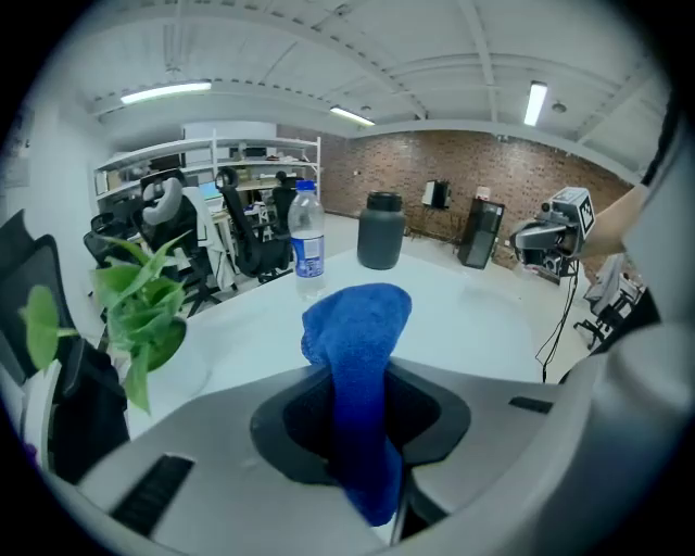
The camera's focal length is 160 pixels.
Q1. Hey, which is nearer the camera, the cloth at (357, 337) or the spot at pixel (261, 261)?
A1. the cloth at (357, 337)

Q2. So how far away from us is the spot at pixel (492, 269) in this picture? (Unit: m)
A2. 2.49m

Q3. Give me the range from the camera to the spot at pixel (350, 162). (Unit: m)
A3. 4.46m

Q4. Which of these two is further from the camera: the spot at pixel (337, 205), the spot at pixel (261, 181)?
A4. the spot at pixel (337, 205)

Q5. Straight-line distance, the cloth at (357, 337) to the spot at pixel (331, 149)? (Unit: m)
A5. 6.21m

